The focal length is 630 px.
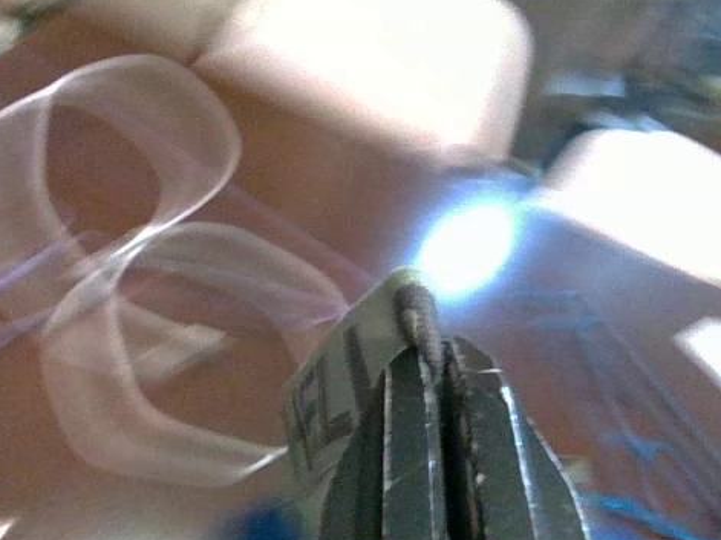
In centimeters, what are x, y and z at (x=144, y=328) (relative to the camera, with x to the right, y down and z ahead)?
(-13.6, 3.7, 39.8)

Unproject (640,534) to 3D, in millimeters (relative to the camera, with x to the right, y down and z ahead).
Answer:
(205, 194, 440)

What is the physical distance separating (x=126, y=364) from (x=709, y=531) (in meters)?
0.449

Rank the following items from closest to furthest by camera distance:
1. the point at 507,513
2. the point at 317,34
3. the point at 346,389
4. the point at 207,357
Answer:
the point at 507,513
the point at 346,389
the point at 207,357
the point at 317,34

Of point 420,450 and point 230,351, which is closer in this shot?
point 420,450

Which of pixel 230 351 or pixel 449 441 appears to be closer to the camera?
pixel 449 441

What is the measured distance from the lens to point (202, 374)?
15.36 inches

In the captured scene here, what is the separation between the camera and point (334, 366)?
139 millimetres

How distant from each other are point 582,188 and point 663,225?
136 mm

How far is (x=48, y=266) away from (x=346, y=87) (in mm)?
472

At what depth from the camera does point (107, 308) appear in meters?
0.398

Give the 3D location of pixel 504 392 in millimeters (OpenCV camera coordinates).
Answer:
(20, 17, 87)

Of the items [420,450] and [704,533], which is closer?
[420,450]

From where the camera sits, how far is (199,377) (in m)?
0.388

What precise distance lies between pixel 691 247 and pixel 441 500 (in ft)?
3.068

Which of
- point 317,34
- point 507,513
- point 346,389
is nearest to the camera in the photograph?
point 507,513

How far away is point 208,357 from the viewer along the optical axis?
40.2cm

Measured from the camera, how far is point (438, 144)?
0.801 meters

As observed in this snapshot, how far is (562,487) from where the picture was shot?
0.074 metres

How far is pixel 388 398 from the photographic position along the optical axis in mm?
87

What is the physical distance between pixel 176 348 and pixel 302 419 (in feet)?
0.873

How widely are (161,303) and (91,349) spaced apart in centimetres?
5.8

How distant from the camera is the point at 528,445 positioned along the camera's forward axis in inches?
3.08
